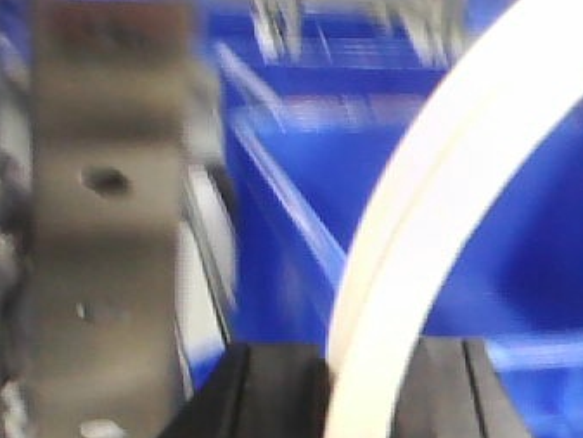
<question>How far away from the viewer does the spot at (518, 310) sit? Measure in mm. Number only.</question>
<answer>720</answer>
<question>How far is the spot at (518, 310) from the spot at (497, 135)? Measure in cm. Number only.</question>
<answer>65.0</answer>
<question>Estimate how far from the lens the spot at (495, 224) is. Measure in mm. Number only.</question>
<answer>736</answer>
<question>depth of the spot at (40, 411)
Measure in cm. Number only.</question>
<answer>31.4</answer>
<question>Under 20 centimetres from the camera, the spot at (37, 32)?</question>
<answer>Nope</answer>
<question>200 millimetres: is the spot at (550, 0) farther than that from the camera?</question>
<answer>Nope</answer>
